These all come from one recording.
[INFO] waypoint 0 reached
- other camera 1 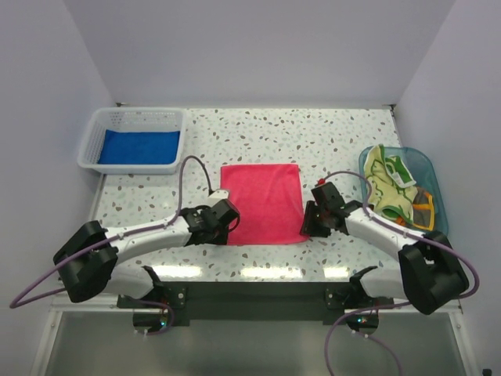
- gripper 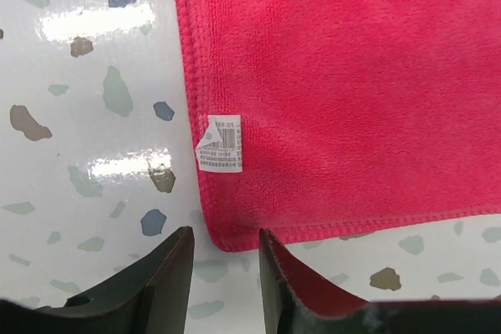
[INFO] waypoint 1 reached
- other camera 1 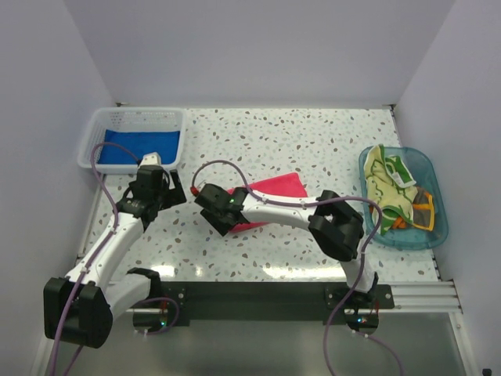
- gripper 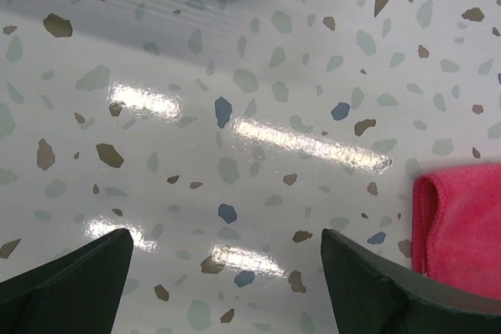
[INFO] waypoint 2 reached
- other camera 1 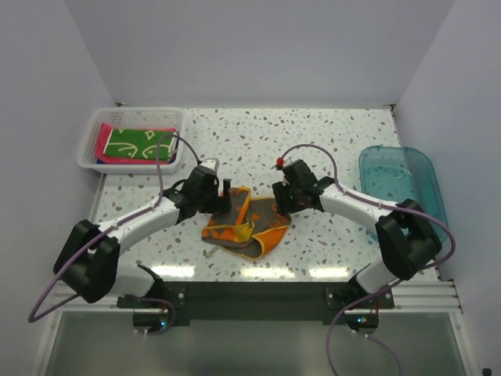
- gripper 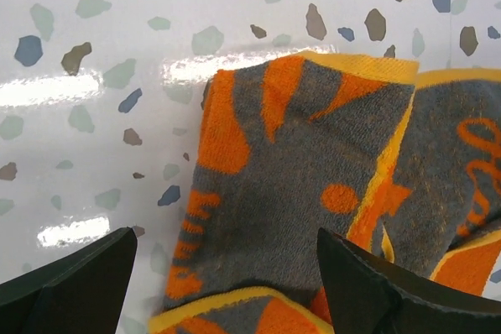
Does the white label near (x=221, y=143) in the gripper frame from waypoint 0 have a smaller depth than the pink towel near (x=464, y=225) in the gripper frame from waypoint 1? Yes
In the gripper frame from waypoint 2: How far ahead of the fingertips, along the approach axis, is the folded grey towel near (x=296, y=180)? Approx. 46 mm
